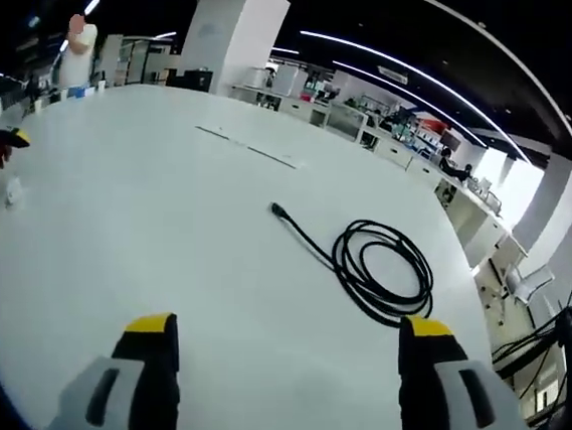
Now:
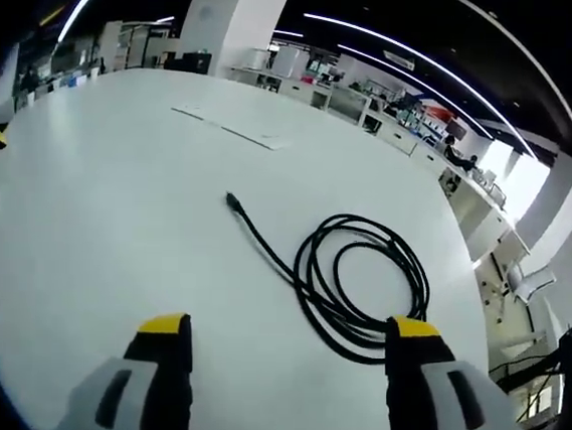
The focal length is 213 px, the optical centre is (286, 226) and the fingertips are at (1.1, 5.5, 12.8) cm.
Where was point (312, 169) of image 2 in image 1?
[328, 184]
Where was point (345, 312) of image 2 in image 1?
[375, 289]
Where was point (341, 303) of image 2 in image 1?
[371, 282]
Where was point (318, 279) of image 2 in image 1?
[351, 265]
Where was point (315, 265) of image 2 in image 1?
[348, 255]
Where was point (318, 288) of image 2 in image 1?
[352, 271]
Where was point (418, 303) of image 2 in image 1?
[425, 287]
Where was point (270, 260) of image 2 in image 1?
[314, 252]
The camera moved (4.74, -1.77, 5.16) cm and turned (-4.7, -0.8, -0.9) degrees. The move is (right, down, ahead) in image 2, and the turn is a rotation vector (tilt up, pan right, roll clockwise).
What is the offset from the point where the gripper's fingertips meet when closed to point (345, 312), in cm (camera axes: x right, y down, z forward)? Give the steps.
Match in image 1: (375, 289)
Lens distortion: small
Corrected for the turn = (375, 289) rotated by (4.7, 0.8, 0.9) degrees = (376, 272)
Disparity in y = 272 - 312 = -40 px
Pixels from centre = 272 - 226 = 46 px
Depth = (focal length · move down - pixels from centre · move ahead) / disparity = (213 · (-1.77) - 46 · 5.16) / (-40) = (-377.01 - 237.36) / (-40) = -614.37 / (-40) = 15.4 cm
Right of the camera ≈ 4.6 cm
Down from the camera ≈ 6.8 cm
Offset = (right, down, depth) - fingertips = (4.6, 6.8, 15.4) - (1.1, 5.5, 12.8) = (3.5, 1.3, 2.6) cm
Would closing now pinch that exact spot? no
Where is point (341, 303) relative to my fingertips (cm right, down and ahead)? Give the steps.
Match in image 1: (371, 282)
Lens distortion: small
Corrected for the turn = (371, 282) rotated by (4.7, 0.8, 0.9) degrees = (372, 265)
Disparity in y = 265 - 303 = -38 px
Pixels from centre = 265 - 226 = 39 px
Depth = (focal length · move down - pixels from centre · move ahead) / disparity = (213 · (-1.77) - 39 · 5.16) / (-38) = (-377.01 - 201.24) / (-38) = -578.25 / (-38) = 15.2 cm
Right of the camera ≈ 4.2 cm
Down from the camera ≈ 5.9 cm
Offset = (right, down, depth) - fingertips = (4.2, 5.9, 15.2) - (1.1, 5.5, 12.8) = (3.1, 0.4, 2.4) cm
Would closing now pinch that exact spot? no
